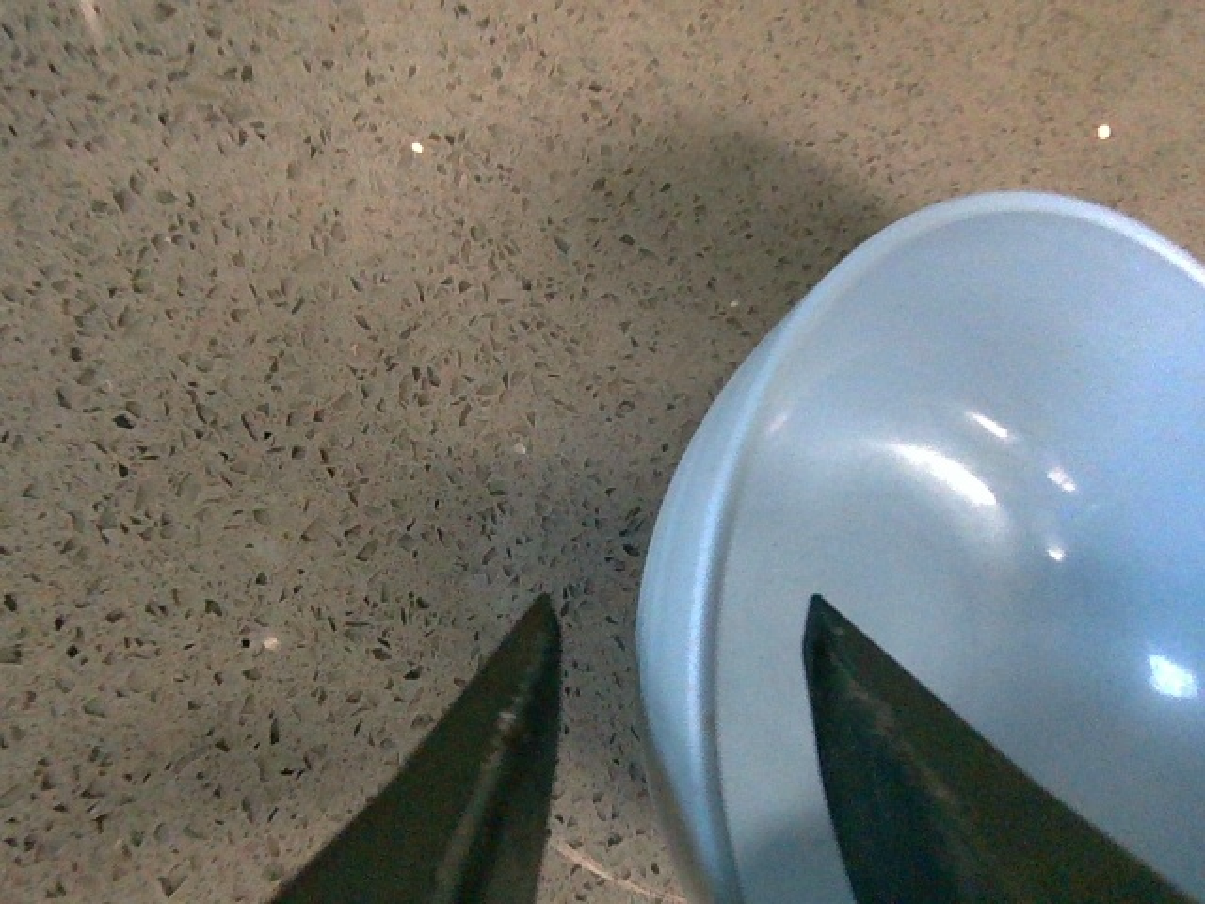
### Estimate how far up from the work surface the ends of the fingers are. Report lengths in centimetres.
The tips are 3.1 cm up.

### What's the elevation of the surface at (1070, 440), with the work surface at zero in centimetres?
Its height is 2.9 cm.

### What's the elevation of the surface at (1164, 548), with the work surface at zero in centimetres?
Its height is 3.3 cm.

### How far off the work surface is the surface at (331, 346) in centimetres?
It's 0.0 cm up.

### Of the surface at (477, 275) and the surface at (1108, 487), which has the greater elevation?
The surface at (1108, 487) is higher.

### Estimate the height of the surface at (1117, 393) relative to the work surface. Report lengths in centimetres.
It's 3.8 cm up.

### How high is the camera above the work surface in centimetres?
It's 12.5 cm up.

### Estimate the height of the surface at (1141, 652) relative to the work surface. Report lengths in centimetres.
It's 2.5 cm up.

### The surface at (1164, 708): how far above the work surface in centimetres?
Its height is 2.7 cm.

